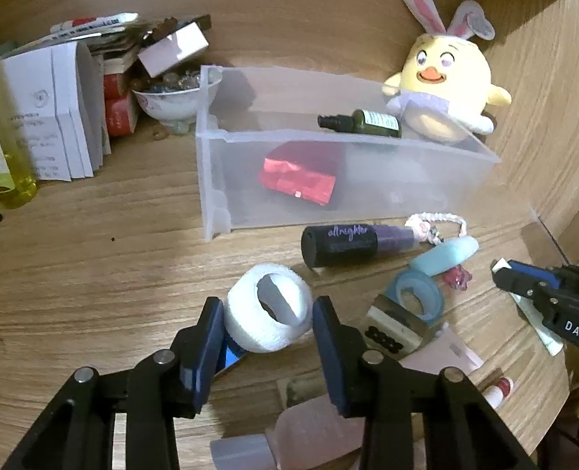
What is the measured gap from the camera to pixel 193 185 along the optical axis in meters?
0.22

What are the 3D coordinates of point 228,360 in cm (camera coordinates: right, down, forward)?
(-2.8, 5.9, 11.8)

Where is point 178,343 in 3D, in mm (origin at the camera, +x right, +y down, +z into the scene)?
(-36, 36, 81)

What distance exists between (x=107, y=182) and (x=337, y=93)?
0.849 feet

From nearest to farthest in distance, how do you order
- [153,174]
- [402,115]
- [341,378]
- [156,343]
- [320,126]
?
[341,378]
[156,343]
[153,174]
[320,126]
[402,115]

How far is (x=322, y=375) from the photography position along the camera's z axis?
120mm

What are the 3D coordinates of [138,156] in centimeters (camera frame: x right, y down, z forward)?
(-15.1, -8.0, 24.1)

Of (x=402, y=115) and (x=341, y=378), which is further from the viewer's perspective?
(x=402, y=115)

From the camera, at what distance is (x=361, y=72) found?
0.39m

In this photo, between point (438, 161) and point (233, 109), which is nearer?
point (438, 161)

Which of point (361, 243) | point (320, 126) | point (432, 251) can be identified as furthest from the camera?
point (320, 126)

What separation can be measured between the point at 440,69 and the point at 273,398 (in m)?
0.42

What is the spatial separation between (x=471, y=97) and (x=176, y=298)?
41.8 centimetres

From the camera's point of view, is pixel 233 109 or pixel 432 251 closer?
pixel 432 251

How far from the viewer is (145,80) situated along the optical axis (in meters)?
0.24

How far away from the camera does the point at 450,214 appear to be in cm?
23.5

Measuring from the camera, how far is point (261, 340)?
0.341ft

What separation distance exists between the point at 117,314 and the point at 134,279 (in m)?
0.03

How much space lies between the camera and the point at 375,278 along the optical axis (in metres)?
0.18

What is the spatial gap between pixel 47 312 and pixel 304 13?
435 mm

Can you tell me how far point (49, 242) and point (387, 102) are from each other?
1.260 ft

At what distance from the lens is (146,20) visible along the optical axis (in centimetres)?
23.3

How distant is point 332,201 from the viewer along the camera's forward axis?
0.19 m
